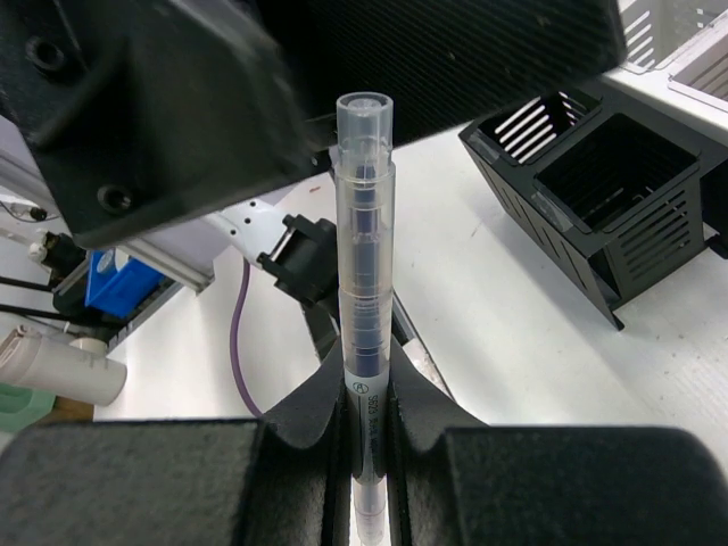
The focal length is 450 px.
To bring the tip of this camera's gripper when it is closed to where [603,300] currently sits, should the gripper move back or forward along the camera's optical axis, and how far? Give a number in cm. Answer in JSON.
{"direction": "forward", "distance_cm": 20.3}

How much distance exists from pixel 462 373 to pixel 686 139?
268mm

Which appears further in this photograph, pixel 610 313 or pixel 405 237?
pixel 405 237

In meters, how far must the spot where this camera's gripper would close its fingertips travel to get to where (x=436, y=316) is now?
0.354

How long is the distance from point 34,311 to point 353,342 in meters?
2.103

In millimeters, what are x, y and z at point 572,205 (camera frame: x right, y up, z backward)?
(173, 65, -386)

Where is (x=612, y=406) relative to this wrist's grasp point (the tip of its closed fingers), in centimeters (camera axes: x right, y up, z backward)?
(19.4, -8.4, -20.8)

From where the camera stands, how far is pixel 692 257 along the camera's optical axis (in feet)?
1.212

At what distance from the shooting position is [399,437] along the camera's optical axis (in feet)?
0.223

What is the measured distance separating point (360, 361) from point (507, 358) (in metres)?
0.359

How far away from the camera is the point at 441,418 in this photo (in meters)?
0.080

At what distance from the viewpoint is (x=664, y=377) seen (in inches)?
13.66

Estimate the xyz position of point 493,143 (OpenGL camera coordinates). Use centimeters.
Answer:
(10.4, 11.8, -38.5)

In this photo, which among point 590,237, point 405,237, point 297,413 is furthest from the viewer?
point 405,237

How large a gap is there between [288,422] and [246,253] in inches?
15.10

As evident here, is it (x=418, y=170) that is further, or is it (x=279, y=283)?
(x=418, y=170)

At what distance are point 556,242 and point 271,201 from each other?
0.545 m

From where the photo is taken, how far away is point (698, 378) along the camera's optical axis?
0.334 metres

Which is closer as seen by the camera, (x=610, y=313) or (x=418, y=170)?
(x=610, y=313)

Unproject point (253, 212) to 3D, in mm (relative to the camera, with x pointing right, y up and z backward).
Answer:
(-117, 66, -438)

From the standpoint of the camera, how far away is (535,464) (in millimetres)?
32

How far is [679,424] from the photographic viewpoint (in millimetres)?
327

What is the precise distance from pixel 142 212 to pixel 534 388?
374 mm

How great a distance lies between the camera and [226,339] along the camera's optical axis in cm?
68.7

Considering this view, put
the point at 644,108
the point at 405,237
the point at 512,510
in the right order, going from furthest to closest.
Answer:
the point at 405,237 → the point at 644,108 → the point at 512,510

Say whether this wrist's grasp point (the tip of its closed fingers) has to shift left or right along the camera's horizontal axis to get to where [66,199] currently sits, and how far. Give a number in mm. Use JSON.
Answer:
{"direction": "left", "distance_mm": 69}

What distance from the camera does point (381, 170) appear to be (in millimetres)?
72
